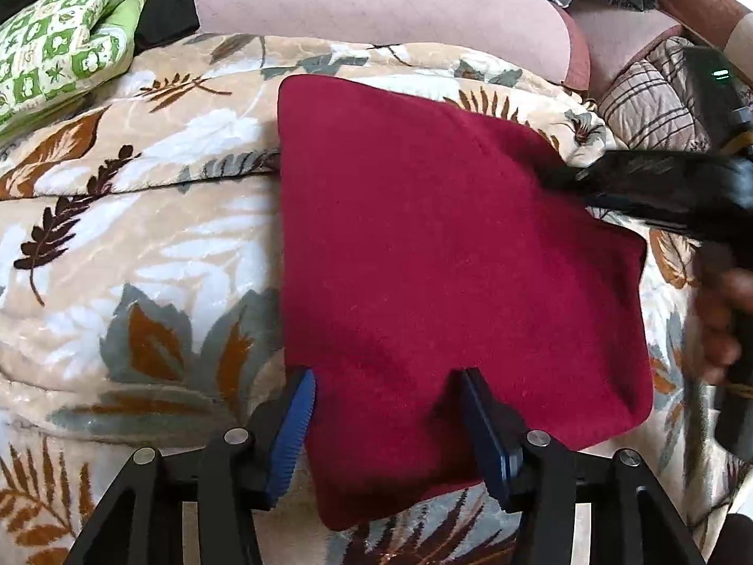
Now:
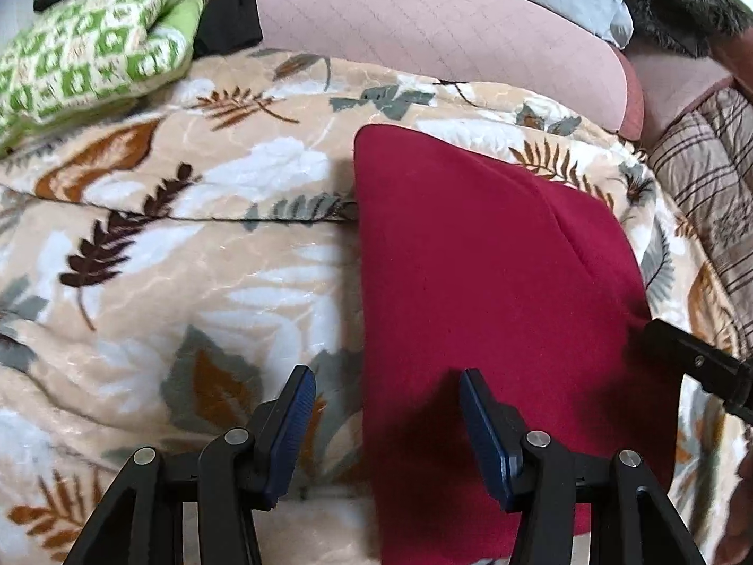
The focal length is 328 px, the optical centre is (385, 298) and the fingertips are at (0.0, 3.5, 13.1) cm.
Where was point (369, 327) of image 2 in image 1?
[294, 265]
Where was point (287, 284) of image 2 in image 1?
[216, 234]
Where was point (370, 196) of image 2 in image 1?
[293, 142]
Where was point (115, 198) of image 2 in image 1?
[62, 184]
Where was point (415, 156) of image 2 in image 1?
[340, 102]
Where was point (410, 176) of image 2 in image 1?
[335, 120]
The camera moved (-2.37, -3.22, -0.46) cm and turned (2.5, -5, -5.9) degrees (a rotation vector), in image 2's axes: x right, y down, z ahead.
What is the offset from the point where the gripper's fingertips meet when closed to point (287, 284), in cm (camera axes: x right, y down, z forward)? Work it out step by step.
Same point in image 1: (216, 234)
Lens distortion: too large to triangulate
Depth ≈ 19.5 cm
Right of the camera ≈ -6.0 cm
Down from the camera ≈ -0.9 cm
From the fingertips = (right, down, depth) − fingertips = (-6.0, -0.9, 19.5) − (0.0, 3.5, 13.1) = (-6.0, -4.4, 6.4) cm
If I closed now, would that point be between the fingertips? no
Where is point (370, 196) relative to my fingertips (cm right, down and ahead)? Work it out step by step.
Same point in image 1: (293, 142)
Lens distortion: too large to triangulate
Depth ≈ 17.9 cm
Right of the camera ≈ -0.9 cm
Down from the camera ≈ -5.8 cm
From the fingertips = (right, down, depth) − fingertips = (-0.9, -5.8, 17.9) − (0.0, 3.5, 13.1) = (-0.9, -9.3, 4.8) cm
If I closed now, would that point be between the fingertips? no
